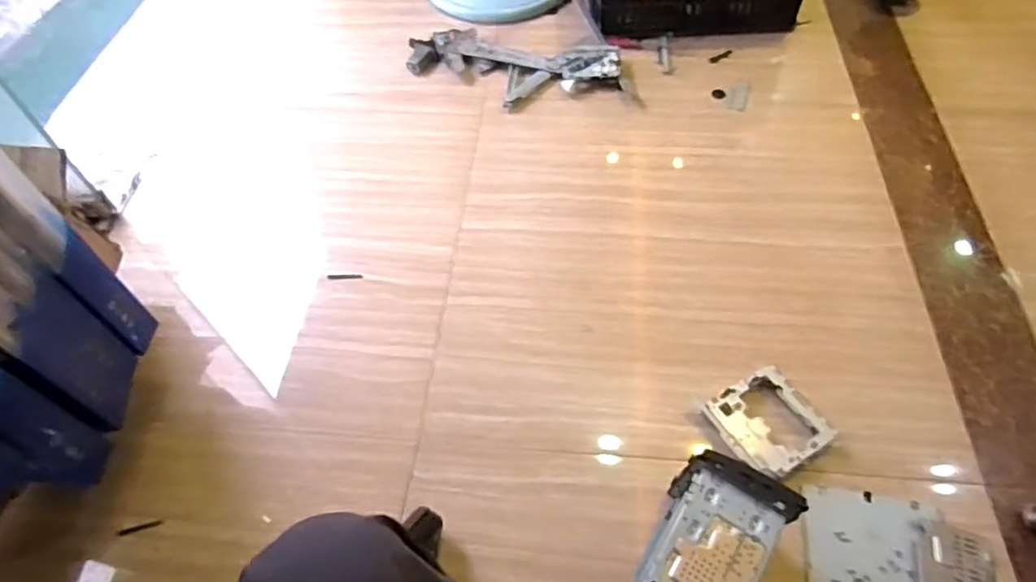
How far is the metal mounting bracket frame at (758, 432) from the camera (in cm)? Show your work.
Edges: (735, 383), (802, 464)
Physical size: about 15.2 cm
Apparent size = sqrt((802 - 735)^2 + (464 - 383)^2) = 105 px
Focal length: about 620 px
Distance from the camera = focal length * physical size / apparent size = 620 * 15.2 / 105 = 89.8 cm
